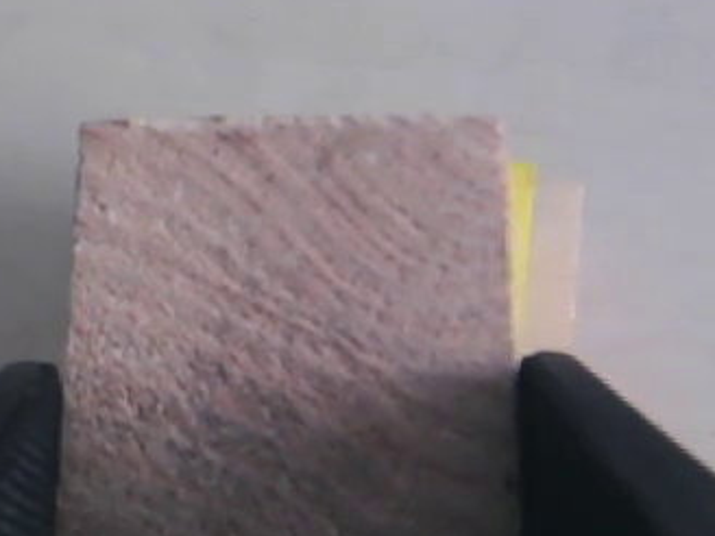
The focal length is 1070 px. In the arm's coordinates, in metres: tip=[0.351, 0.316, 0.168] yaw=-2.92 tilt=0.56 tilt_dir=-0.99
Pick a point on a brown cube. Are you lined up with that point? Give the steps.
Brown cube: pixel (286, 371)
Spot straight below the gripper: (289, 440)
Offset right in the image ≈ 0.000 m
Offset up in the image ≈ 0.008 m
Image right, in the arm's axes = (cos(yaw), sin(yaw)) = (cos(-2.92), sin(-2.92)) = (-0.976, -0.220)
Image up, in the arm's axes = (-sin(yaw), cos(yaw)) = (0.220, -0.976)
Move = offset right × image right + offset up × image up = 0.000 × (-0.976, -0.220) + 0.008 × (0.220, -0.976) = (0.002, -0.008) m
New position = tip + move = (0.351, 0.316) + (0.002, -0.008) = (0.353, 0.308) m
Length of the move = √(0.002² + (-0.008)²) = 0.008 m
Lined up (within 0.02 m)? 0.008 < 0.02, so yes
